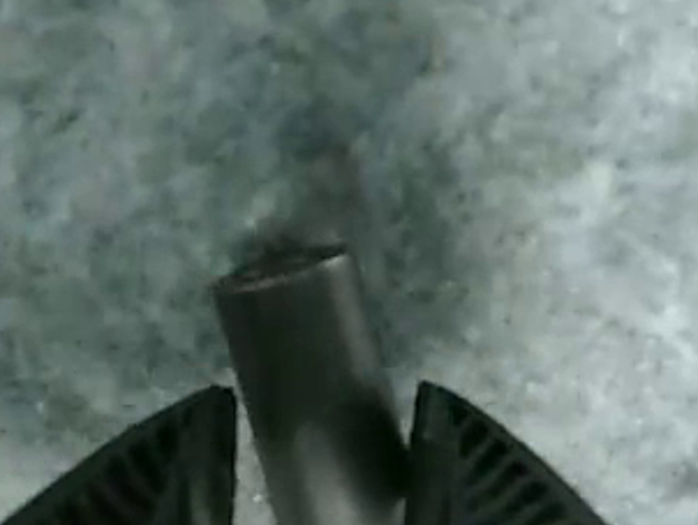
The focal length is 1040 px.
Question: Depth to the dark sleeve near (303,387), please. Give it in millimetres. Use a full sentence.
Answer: The distance from the camera to the dark sleeve near (303,387) is 111 mm.

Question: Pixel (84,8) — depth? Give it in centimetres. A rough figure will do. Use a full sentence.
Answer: Relative to the camera, pixel (84,8) sits at a depth of 12 cm.

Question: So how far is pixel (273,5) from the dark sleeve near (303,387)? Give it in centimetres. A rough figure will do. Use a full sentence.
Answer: Between pixel (273,5) and the dark sleeve near (303,387), the distance is 5 cm.

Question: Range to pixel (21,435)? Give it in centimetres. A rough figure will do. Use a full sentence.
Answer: The camera sees pixel (21,435) at a depth of 12 cm.

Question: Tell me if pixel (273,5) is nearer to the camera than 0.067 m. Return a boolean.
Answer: false

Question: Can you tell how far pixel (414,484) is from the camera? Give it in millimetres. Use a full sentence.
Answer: Pixel (414,484) sits 113 mm from the camera.

